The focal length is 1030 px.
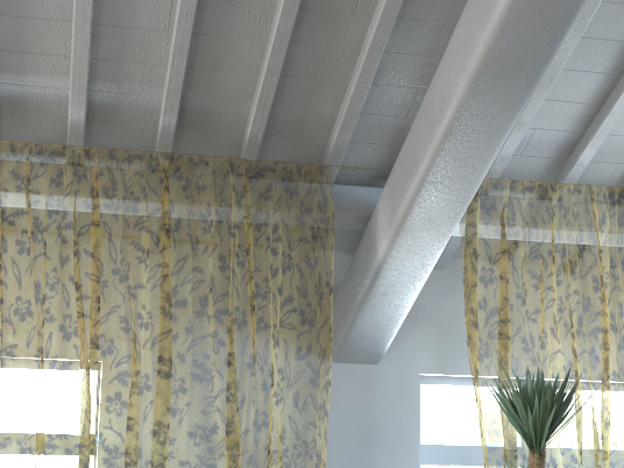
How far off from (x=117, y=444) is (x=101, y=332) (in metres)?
1.16

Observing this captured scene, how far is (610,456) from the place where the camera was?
1145cm

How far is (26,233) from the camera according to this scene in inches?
421

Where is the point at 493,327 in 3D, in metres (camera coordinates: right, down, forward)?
(1.98, 1.03, 11.45)

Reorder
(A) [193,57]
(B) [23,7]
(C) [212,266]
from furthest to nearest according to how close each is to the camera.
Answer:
(C) [212,266]
(A) [193,57]
(B) [23,7]

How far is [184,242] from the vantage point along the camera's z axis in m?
11.0

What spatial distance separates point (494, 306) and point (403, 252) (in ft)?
22.0

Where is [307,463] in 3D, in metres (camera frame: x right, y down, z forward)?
(-0.04, 2.33, 10.38)

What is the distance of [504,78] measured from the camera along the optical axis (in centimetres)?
412

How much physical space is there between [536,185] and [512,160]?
6287 mm

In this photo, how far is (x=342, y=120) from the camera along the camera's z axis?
16.4 feet

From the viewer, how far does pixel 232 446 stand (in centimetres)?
1448

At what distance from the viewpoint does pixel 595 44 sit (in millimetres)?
4832

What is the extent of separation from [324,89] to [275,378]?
5.66m

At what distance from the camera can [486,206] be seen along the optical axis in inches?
452

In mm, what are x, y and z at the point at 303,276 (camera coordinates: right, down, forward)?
(-97, 461, 11154)

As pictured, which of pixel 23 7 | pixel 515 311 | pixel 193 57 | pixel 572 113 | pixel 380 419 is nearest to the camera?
pixel 23 7

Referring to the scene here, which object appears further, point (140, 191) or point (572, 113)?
point (140, 191)

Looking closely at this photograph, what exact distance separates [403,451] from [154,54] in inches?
106

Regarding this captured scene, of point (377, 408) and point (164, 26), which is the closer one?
point (164, 26)

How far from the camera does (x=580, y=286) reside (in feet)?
35.8

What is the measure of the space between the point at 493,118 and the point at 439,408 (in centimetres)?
237

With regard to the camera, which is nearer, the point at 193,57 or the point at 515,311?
the point at 193,57
